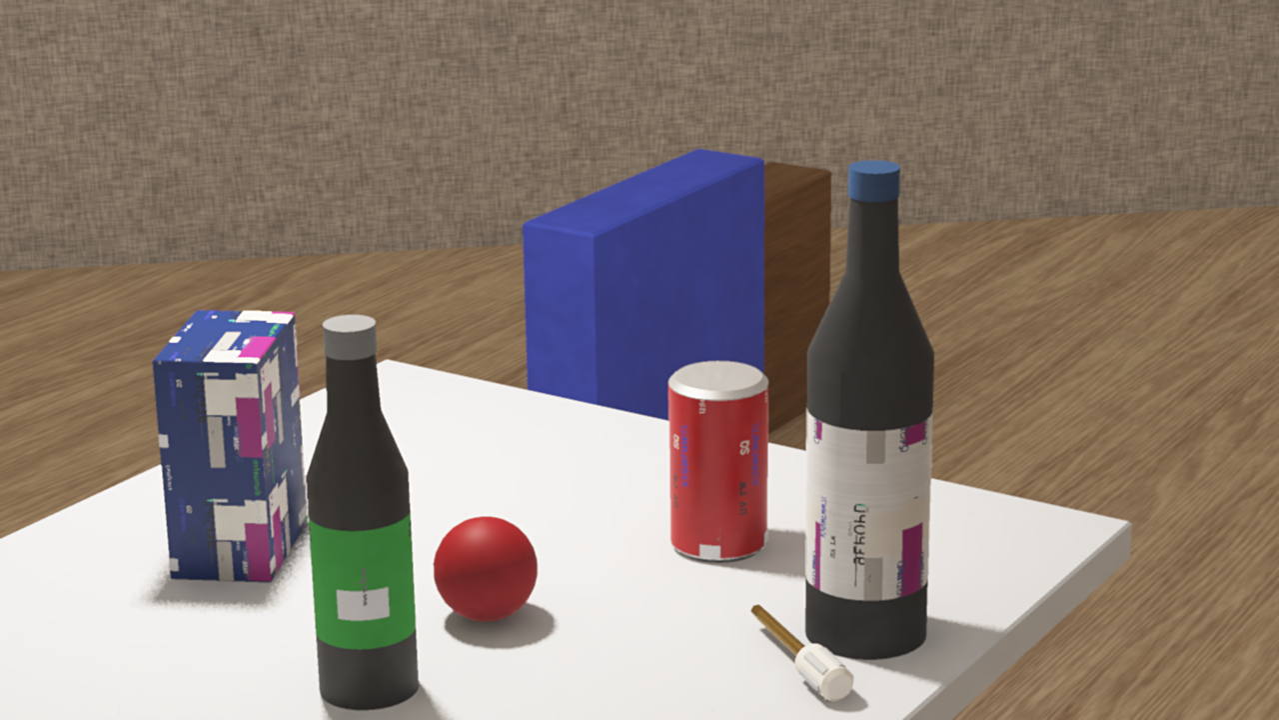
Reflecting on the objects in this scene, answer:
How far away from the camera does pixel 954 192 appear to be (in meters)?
5.222

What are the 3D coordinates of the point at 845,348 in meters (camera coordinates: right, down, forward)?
(0.122, -0.007, 1.473)

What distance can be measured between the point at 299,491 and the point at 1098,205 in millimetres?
3778

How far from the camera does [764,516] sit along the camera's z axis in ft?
5.494

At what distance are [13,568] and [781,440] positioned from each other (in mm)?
2495

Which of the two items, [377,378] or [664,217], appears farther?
[664,217]

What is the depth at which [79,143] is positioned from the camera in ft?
16.227

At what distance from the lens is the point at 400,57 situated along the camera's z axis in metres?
4.973

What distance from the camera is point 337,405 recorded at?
1.430m

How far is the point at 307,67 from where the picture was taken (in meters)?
4.956

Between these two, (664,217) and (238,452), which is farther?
(664,217)

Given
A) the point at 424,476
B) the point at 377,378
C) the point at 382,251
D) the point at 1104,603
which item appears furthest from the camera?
the point at 382,251

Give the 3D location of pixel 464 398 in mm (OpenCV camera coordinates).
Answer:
(-138, 30, 1970)

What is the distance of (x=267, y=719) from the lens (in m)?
1.468

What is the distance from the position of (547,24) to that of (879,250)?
3590mm

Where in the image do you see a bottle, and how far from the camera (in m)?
[360, 534], 1.439 m

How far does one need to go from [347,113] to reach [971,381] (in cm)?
143.6

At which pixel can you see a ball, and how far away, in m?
[485, 568], 1.551 m

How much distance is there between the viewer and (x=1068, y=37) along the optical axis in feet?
16.871
